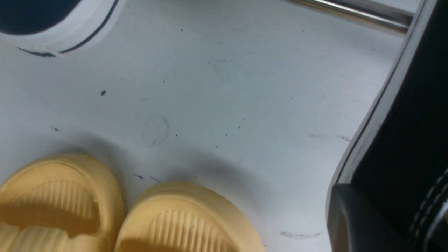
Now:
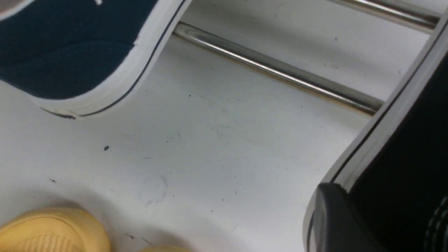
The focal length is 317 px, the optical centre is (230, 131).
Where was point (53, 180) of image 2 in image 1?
[56, 129]
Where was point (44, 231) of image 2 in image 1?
[52, 177]
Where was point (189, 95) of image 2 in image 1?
[182, 28]
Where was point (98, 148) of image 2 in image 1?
[93, 93]
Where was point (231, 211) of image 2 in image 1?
[235, 145]
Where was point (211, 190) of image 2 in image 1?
[214, 126]
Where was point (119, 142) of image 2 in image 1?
[115, 85]
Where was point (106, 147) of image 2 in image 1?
[103, 92]
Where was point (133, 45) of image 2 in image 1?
out of view
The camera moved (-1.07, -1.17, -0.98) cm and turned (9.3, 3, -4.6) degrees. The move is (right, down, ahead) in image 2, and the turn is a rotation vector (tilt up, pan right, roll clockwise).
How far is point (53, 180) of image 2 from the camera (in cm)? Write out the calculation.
In image 1: (56, 129)
Lens distortion: small
Without the rotation = (56, 129) rotated by (-9.3, -3, 4.6) degrees = (31, 166)
Disparity in x = 31 - 53 = -22 px
Pixels from centre = 31 - 230 = -199 px
Depth = (focal length * move right - pixels from centre * move ahead) / disparity = (317 * (-1.07) - (-199) * (-0.98)) / (-22) = (-339.19 - 195.02) / (-22) = -534.21 / (-22) = 24.3 cm
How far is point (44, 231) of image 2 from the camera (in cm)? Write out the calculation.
In image 1: (52, 177)
Lens distortion: small
Without the rotation = (52, 177) rotated by (-9.3, -3, 4.6) degrees = (17, 217)
Disparity in x = 17 - 44 = -27 px
Pixels from centre = 17 - 230 = -213 px
Depth = (focal length * move right - pixels from centre * move ahead) / disparity = (317 * (-1.07) - (-213) * (-0.98)) / (-27) = (-339.19 - 208.74) / (-27) = -547.93 / (-27) = 20.3 cm
